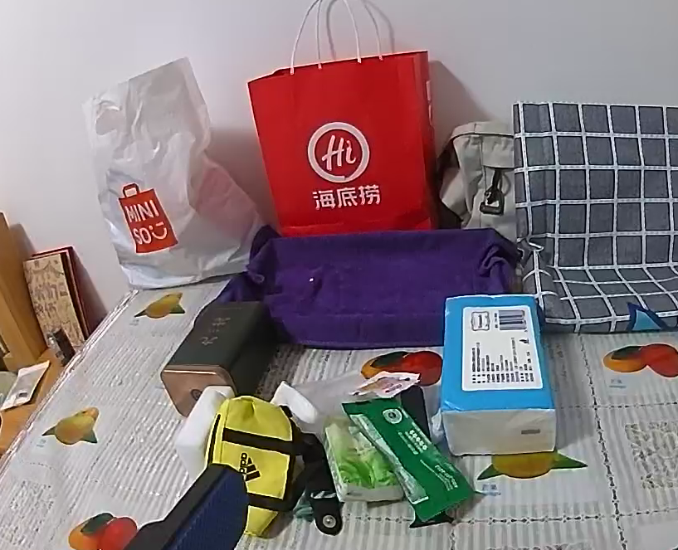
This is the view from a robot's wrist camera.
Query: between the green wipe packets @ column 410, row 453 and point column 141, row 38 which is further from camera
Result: point column 141, row 38
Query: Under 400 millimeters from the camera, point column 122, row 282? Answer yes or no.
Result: no
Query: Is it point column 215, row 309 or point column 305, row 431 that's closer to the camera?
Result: point column 305, row 431
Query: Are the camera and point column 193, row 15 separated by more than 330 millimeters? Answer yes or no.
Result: yes
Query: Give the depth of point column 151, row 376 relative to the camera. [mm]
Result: 587 millimeters
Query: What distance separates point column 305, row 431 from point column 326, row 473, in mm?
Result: 38 millimeters
